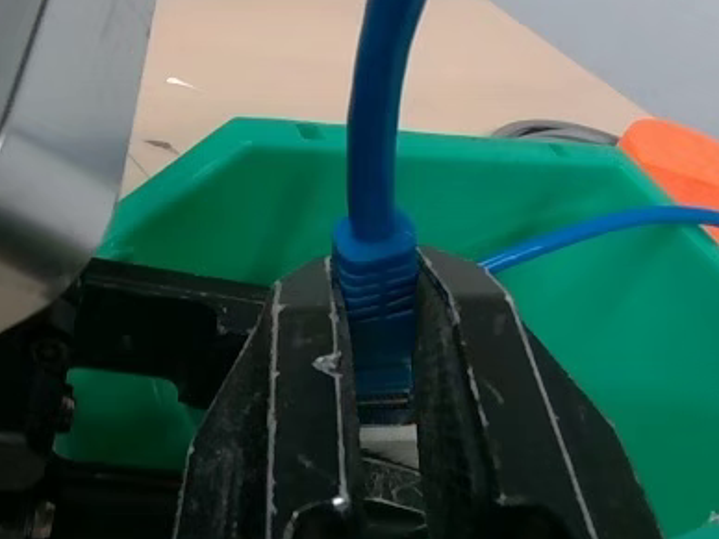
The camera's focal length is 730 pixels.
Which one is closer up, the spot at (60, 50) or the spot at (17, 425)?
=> spot at (60, 50)
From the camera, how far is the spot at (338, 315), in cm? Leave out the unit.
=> 7.7
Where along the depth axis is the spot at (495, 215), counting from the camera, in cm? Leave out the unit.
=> 20.6
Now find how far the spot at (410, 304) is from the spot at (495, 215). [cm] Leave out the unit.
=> 12.0
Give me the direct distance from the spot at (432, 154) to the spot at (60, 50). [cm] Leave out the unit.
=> 12.7
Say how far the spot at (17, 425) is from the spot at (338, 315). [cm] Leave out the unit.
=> 4.7
